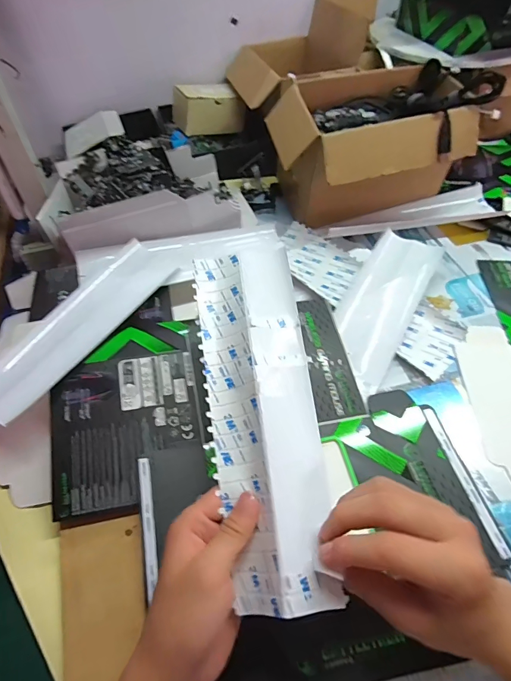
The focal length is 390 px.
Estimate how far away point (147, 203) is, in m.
0.563
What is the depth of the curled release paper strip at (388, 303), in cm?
49.5
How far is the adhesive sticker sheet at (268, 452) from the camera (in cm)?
31.5
